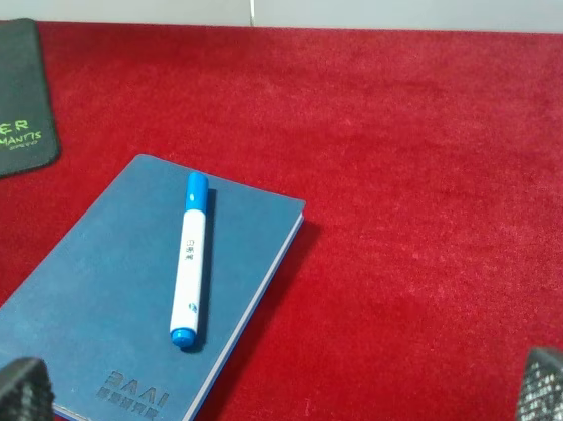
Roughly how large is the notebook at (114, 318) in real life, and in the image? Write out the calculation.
Physical span ≈ 19.9 cm
Endpoints: (61, 415), (196, 172)
Span in the image = sqrt((196 - 61)^2 + (415 - 172)^2) = 278 px
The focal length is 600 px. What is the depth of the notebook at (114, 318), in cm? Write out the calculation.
Depth = focal length * physical span / span in the image = 600 * 19.9 / 278 = 42.9 cm
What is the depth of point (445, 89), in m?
0.573
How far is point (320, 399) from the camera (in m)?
0.379
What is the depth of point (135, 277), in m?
0.423
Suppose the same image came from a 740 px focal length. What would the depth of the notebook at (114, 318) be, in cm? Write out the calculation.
Depth = focal length * physical span / span in the image = 740 * 19.9 / 278 = 53.0 cm
